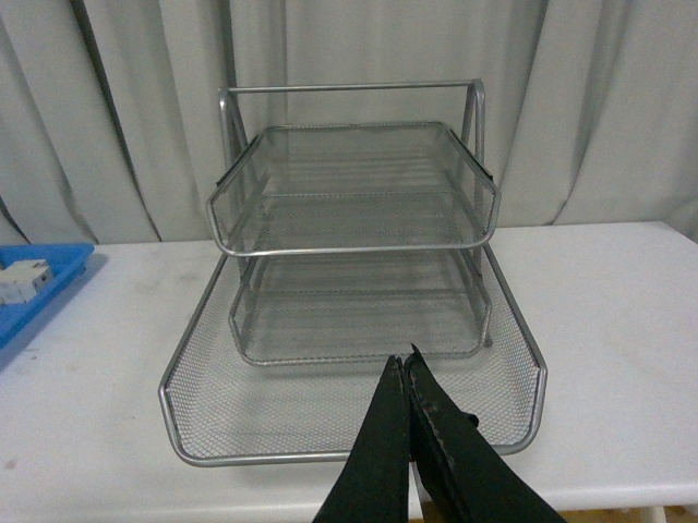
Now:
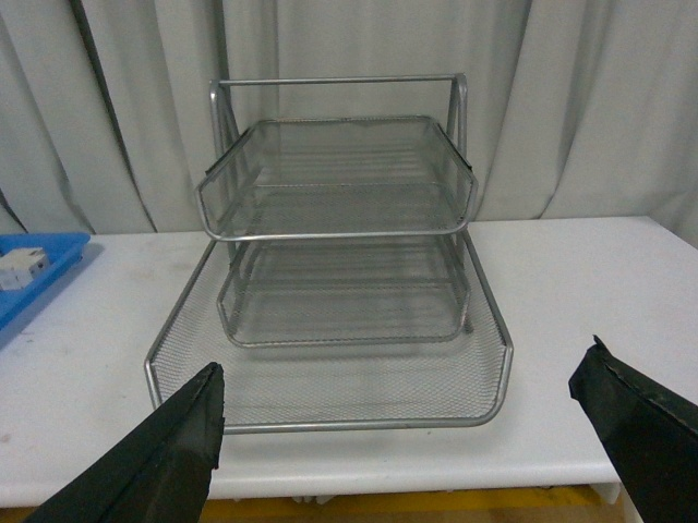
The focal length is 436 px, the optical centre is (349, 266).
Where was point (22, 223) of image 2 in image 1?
[24, 234]
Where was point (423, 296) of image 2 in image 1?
[438, 308]
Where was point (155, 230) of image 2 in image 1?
[160, 239]
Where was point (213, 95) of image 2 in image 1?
[222, 103]
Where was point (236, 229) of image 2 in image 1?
[245, 241]
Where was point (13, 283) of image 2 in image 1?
[16, 297]
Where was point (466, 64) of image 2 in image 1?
[479, 69]
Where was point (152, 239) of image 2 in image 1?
[157, 249]
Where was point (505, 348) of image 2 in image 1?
[538, 370]
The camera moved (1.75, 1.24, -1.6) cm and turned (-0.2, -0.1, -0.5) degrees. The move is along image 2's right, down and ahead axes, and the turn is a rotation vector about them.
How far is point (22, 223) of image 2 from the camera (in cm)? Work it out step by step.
Match in image 1: (24, 234)
Lens distortion: small
Without the rotation = (24, 234) rotated by (0.2, 0.1, 0.5) degrees = (25, 230)
Parallax in y = 230 - 223 = 7 px, too small to triangulate
Estimated depth: about 73.9 cm
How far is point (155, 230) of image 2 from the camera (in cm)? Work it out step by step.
Match in image 1: (160, 239)
Lens distortion: small
Without the rotation = (160, 239) rotated by (0.2, 0.1, 0.5) degrees = (161, 236)
Parallax in x = 161 - 155 = 6 px, too small to triangulate
Estimated depth: about 75.3 cm
